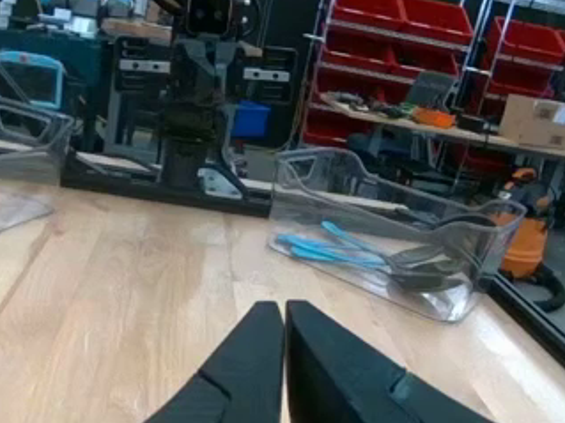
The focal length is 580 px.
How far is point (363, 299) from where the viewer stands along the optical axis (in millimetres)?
592

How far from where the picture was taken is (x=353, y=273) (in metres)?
0.649

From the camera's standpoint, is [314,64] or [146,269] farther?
[314,64]

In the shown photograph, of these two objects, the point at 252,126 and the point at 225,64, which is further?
the point at 252,126

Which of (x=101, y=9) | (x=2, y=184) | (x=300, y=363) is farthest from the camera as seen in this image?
(x=101, y=9)

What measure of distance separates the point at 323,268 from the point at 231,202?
17.7 centimetres

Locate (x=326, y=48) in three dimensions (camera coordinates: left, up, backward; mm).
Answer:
(-357, 1374, -4926)

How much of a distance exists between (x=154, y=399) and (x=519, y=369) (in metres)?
0.335

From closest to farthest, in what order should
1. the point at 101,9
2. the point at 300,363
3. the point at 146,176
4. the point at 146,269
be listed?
the point at 300,363 < the point at 146,269 < the point at 146,176 < the point at 101,9

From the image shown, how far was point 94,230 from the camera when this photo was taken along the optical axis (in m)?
0.607

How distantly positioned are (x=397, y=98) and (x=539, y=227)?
200.6 centimetres

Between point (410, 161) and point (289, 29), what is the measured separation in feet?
6.514

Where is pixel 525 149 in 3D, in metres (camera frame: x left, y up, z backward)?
(-1.352, 0.347, -3.374)

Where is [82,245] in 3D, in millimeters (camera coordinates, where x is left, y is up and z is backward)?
(205, -34, -565)

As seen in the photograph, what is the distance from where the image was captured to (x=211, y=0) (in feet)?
1.868

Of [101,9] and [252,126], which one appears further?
[252,126]

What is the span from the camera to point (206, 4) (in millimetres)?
570

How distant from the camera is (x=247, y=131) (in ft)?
13.988

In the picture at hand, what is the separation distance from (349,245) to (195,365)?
1.051ft

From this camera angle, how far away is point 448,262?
614 mm

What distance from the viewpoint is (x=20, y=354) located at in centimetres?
37.4

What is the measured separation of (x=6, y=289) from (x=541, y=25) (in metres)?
5.464

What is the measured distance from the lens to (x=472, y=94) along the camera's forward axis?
5076mm
